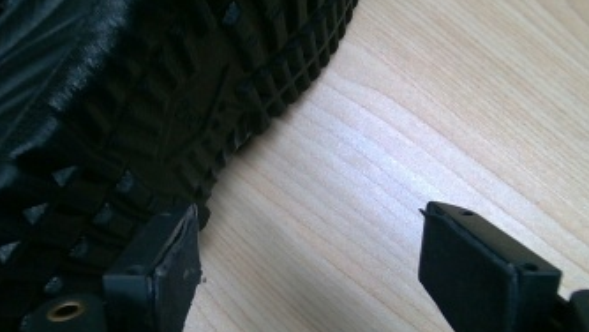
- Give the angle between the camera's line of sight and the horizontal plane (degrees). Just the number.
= 72
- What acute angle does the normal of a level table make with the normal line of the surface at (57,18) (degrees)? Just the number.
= 14
